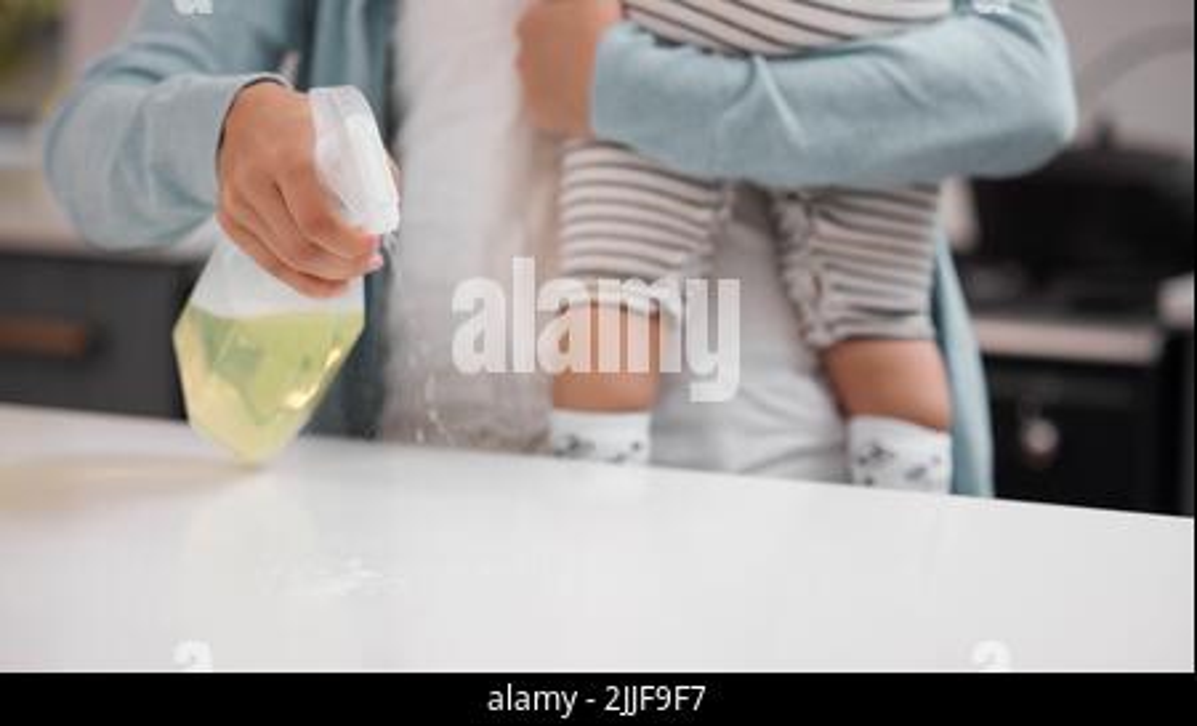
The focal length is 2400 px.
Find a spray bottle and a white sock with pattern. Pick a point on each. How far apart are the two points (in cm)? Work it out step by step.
Spray bottle: pixel (275, 323), depth: about 139.9 cm
White sock with pattern: pixel (602, 437), depth: about 141.7 cm
Gap across the image: about 20.2 cm
Depth gap = 141.7 - 139.9 = 1.8 cm
Straight-line distance = sqrt(gap across the image^2 + depth gap^2) = sqrt(20.2^2 + 1.8^2) = 20.3 cm
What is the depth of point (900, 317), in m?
1.46
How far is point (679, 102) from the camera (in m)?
1.38
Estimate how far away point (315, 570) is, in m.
1.33
